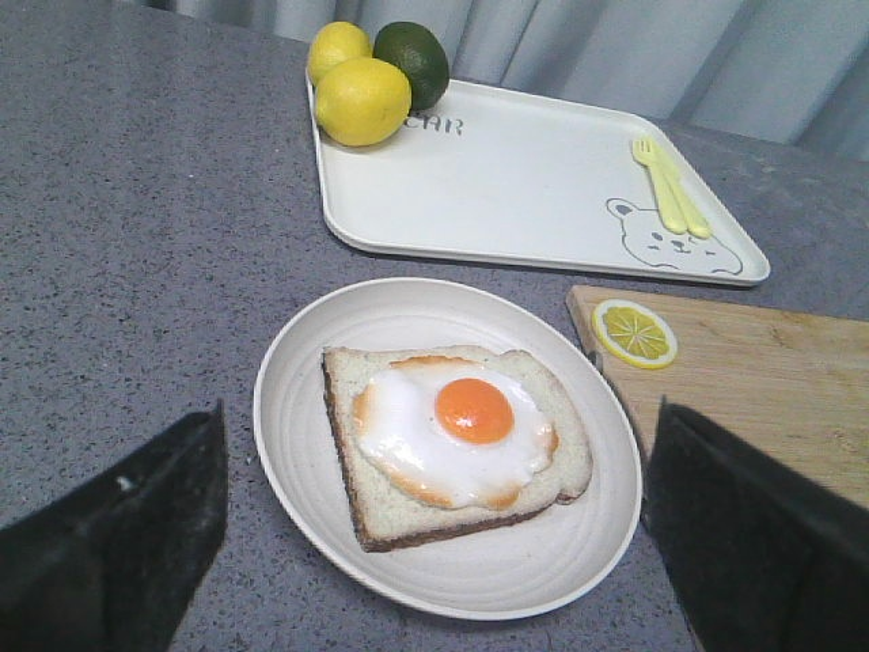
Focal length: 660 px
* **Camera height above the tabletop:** 28.0 centimeters
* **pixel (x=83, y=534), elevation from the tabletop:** 20.9 centimeters
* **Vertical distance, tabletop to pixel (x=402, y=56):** 5.5 centimeters
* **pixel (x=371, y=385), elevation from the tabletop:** 2.6 centimeters
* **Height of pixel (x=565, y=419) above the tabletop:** 2.2 centimeters
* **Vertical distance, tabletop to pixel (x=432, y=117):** 0.0 centimeters
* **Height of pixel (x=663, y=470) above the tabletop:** 20.8 centimeters
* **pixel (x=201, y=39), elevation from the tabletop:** 0.0 centimeters
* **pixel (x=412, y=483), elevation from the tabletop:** 2.1 centimeters
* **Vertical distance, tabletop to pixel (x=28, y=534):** 20.8 centimeters
